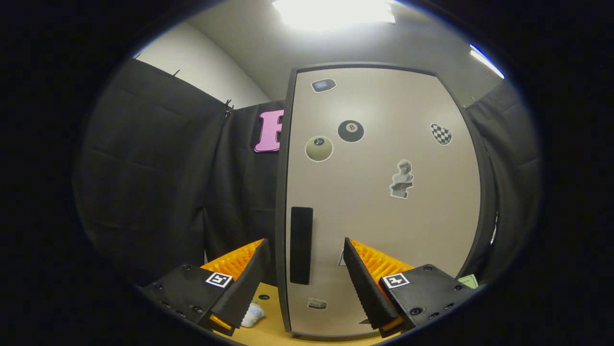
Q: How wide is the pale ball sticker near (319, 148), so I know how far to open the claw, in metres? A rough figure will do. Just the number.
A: 0.05
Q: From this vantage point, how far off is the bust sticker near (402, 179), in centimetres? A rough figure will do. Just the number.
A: 20
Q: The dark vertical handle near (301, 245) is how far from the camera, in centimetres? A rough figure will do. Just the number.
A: 19
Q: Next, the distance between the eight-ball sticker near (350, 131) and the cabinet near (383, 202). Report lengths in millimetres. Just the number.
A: 138
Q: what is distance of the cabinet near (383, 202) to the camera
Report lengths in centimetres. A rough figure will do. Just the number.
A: 20
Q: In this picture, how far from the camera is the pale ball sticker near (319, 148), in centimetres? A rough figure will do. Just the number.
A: 25
